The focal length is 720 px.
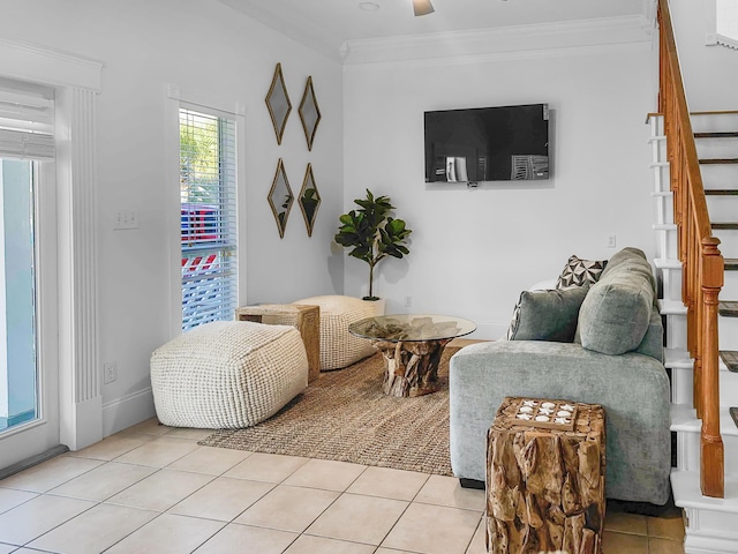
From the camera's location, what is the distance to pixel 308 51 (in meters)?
6.15

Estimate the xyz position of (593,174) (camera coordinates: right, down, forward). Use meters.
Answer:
(1.91, -0.87, 6.10)

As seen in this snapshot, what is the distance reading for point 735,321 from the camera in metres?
3.00

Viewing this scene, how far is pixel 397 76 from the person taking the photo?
21.8ft

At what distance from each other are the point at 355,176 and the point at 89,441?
3.88m

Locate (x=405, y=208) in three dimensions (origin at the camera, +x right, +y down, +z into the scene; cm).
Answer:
(34, -64, 672)

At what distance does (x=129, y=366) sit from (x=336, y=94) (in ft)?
11.8

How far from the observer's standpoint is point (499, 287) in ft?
21.1

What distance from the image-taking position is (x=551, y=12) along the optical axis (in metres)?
5.66

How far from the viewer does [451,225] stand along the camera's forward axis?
6.57 meters

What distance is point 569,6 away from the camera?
18.1 ft

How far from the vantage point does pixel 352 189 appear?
6.89 m

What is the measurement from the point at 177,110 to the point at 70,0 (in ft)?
3.05

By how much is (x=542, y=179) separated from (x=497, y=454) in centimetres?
416

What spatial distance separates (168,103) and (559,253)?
3552 mm

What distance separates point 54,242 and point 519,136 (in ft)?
13.1

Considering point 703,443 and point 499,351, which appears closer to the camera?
point 703,443

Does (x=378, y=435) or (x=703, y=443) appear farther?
(x=378, y=435)

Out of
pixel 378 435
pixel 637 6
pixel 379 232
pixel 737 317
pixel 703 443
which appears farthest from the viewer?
pixel 379 232

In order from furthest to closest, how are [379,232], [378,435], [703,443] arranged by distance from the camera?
1. [379,232]
2. [378,435]
3. [703,443]

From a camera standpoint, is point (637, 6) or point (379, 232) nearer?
point (637, 6)

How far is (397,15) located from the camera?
5.75 metres

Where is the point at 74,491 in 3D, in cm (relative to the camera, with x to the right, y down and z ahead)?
(-127, 92, 308)
